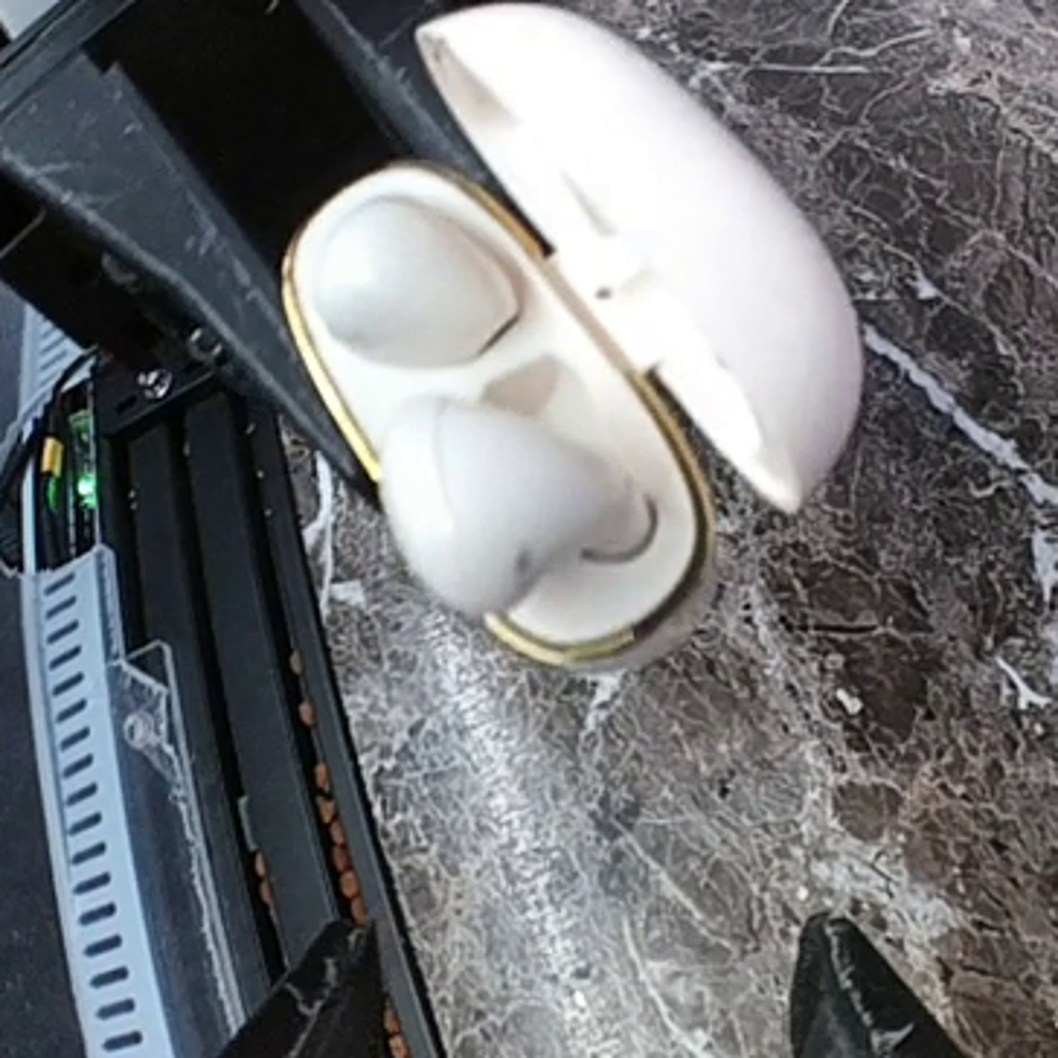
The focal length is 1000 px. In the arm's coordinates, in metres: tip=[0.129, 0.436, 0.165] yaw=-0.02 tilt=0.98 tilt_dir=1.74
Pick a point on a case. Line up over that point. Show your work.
Case: pixel (556, 388)
Spot straight below the gripper: (765, 965)
Offset right in the picture ≈ 0.008 m (as if seen from straight overhead; perspective puts the point's pixel left of the landing spot)
Offset up in the picture ≈ 0.047 m
Picture right, in the arm's axes = (cos(yaw), sin(yaw)) = (cos(-0.02), sin(-0.02)) = (1.000, -0.020)
Picture up, in the arm's axes = (-sin(yaw), cos(yaw)) = (0.020, 1.000)
Move = offset right × picture right + offset up × picture up = 0.008 × (1.000, -0.020) + 0.047 × (0.020, 1.000) = (0.009, 0.047) m
Goal = tip + move = (0.129, 0.436) + (0.009, 0.047) = (0.138, 0.483) m
Length of the move = √(0.009² + 0.047²) = 0.048 m
Lined up before the move (within 0.02 m)? 0.048 ≥ 0.02, so no
